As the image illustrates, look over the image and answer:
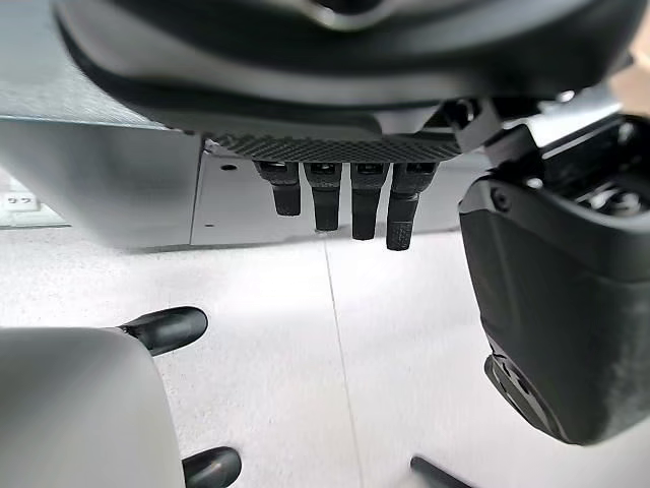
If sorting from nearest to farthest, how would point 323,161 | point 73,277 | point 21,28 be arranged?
point 323,161 → point 21,28 → point 73,277

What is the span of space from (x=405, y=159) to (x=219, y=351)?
552mm

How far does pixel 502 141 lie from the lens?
58 millimetres

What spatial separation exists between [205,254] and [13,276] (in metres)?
0.265

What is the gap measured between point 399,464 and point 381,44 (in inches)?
30.65

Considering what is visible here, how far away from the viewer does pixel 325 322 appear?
0.641m

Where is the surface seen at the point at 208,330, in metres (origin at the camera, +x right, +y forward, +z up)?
(-0.236, 0.546, -0.135)

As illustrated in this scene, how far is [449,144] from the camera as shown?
0.265 ft

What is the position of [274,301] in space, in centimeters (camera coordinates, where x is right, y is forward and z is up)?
(-13.1, 60.4, -9.1)

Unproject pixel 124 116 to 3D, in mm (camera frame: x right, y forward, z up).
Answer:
(-111, 157, 71)

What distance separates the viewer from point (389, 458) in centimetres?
64.4

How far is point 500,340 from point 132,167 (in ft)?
0.733

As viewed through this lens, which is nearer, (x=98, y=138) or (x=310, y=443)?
(x=98, y=138)

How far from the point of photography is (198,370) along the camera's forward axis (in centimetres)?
52.8

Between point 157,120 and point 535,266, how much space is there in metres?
0.076

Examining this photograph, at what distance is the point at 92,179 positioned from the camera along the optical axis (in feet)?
0.670

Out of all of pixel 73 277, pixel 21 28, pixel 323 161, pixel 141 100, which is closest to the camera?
pixel 141 100

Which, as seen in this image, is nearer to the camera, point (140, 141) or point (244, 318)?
point (140, 141)

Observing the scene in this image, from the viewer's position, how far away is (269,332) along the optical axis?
58.9 cm

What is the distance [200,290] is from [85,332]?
362 mm

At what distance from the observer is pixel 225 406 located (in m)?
0.537

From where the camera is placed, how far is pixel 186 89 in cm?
5.0

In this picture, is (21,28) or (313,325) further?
(313,325)
